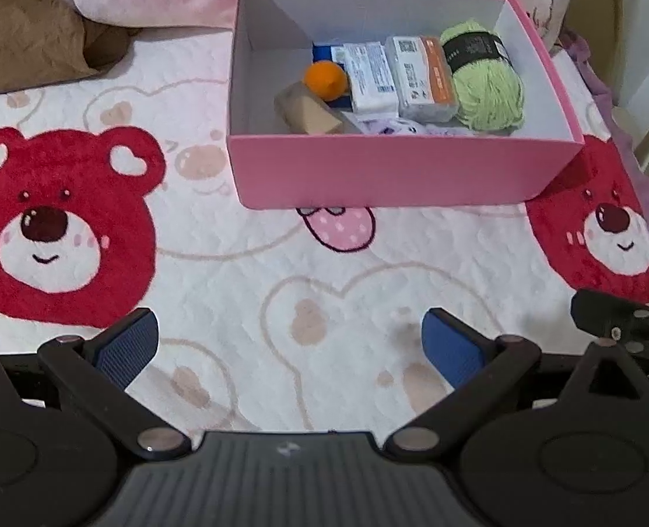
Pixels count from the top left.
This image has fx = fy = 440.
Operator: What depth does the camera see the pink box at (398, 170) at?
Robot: 32.6 cm.
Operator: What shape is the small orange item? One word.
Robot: Round
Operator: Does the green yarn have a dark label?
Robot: Yes, a dark label is wrapped around it.
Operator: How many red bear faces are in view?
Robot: Two bear faces
